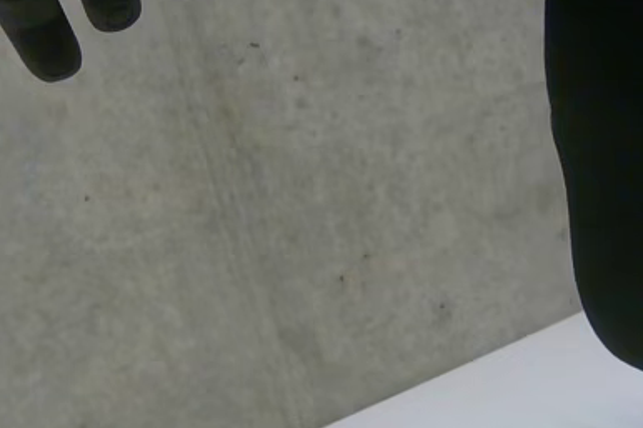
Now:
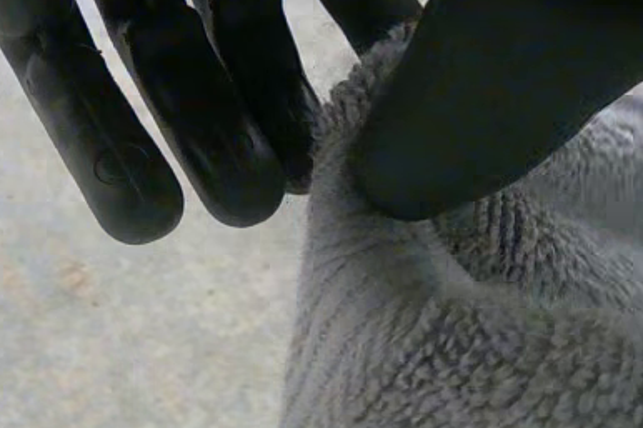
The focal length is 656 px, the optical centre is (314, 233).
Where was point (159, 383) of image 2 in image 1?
[0, 280]
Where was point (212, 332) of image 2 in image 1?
[76, 240]
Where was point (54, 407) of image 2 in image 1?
out of view
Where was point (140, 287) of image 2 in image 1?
[7, 169]
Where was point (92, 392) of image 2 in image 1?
out of view
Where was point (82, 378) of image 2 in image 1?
out of view
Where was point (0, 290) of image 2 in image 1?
out of view
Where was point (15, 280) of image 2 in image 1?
out of view
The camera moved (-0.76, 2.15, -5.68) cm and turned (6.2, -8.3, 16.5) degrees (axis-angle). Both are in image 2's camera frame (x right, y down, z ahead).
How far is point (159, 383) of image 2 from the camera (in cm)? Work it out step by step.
Match in image 1: (0, 280)
Lens distortion: small
Without the rotation = (0, 280) rotated by (-6.2, 8.3, -16.5) degrees = (139, 418)
Shift in y = 418 - 383 = 35 px
Pixels from centre = 418 - 233 = 185 px
Depth = (focal length * move down - pixels from centre * move ahead) / shift = (656 * 2.15 - 185 * (-5.68)) / 35 = (1410.4 - (-1050.8)) / 35 = 2461.2 / 35 = 70.3 cm
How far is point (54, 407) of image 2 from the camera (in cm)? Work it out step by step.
Match in image 1: out of view, so can't triangulate
Estimated depth: about 67.4 cm
